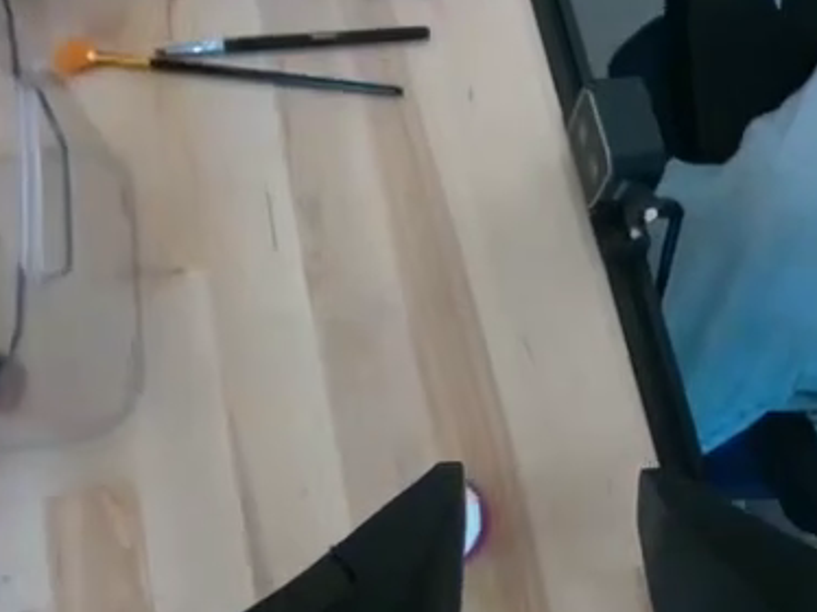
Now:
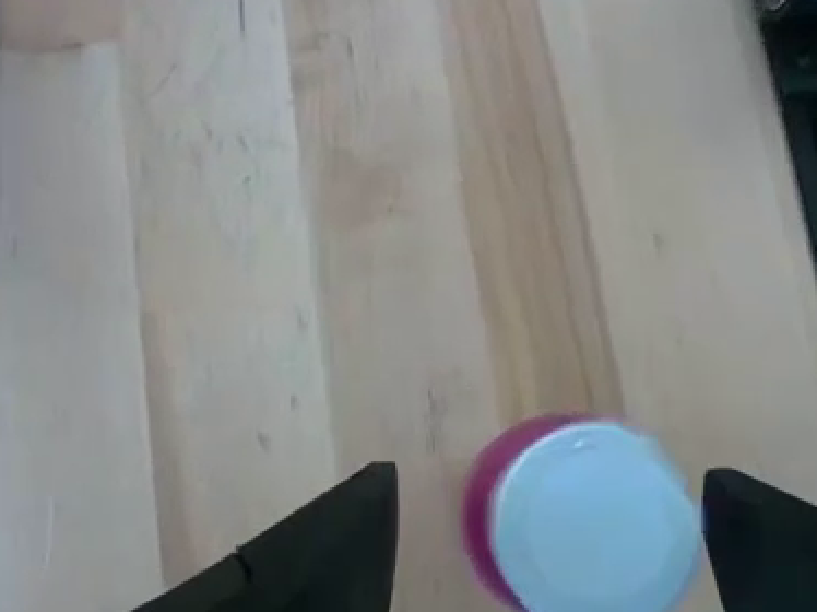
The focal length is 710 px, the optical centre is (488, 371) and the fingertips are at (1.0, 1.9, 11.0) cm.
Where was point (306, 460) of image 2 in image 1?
[330, 503]
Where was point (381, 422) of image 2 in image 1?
[372, 478]
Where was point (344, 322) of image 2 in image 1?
[345, 421]
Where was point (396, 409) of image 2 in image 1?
[379, 471]
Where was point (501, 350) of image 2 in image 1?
[440, 433]
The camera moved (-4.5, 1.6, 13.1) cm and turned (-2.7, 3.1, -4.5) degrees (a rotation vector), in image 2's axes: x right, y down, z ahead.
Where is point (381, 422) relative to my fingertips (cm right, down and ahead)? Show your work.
Match in image 1: (372, 478)
Lens distortion: small
Without the rotation = (372, 478) rotated by (2.7, -3.1, 4.5) degrees = (326, 434)
Shift in x = 326 - 381 = -55 px
Pixels from centre = 326 - 488 = -162 px
Depth = (focal length * move right - pixels from centre * move ahead) / shift = (710 * (-4.5) - (-162) * 13.1) / (-55) = (-3195 - (-2122.2)) / (-55) = -1072.8 / (-55) = 19.5 cm
Right of the camera = (x - centre x) * depth / focal length = (381 - 488) * 19.5 / 710 = -2.9 cm
Down from the camera = (y - centre y) * depth / focal length = (422 - 371) * 19.5 / 710 = 1.4 cm
From the fingertips = (right, down, depth) - fingertips = (-2.9, 1.4, 19.5) - (1.0, 1.9, 11.0) = (-3.9, -0.5, 8.5) cm
Between the fingers? no
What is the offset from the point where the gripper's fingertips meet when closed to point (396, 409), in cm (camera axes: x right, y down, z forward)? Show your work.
Match in image 1: (379, 471)
Lens distortion: small
Without the rotation = (379, 471) rotated by (2.7, -3.1, 4.5) degrees = (334, 428)
Shift in x = 334 - 396 = -62 px
Pixels from centre = 334 - 488 = -154 px
Depth = (focal length * move right - pixels from centre * move ahead) / shift = (710 * (-4.5) - (-154) * 13.1) / (-62) = (-3195 - (-2017.4)) / (-62) = -1177.6 / (-62) = 19.0 cm
Right of the camera = (x - centre x) * depth / focal length = (396 - 488) * 19.0 / 710 = -2.5 cm
Down from the camera = (y - centre y) * depth / focal length = (409 - 371) * 19.0 / 710 = 1.0 cm
From the fingertips = (right, down, depth) - fingertips = (-2.5, 1.0, 19.0) - (1.0, 1.9, 11.0) = (-3.5, -0.9, 8.0) cm
Between the fingers? no
